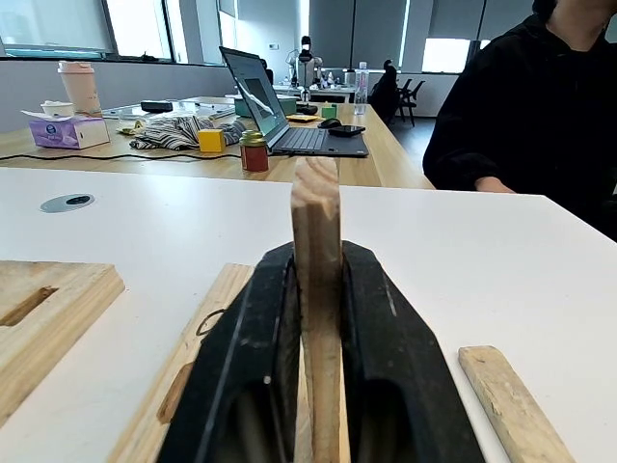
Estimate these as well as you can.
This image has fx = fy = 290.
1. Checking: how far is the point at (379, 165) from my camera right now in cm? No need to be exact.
62 centimetres
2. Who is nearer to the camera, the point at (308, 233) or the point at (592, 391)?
The point at (308, 233)
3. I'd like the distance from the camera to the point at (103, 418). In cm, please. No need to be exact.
14 centimetres
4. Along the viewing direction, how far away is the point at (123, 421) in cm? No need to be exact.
14 centimetres
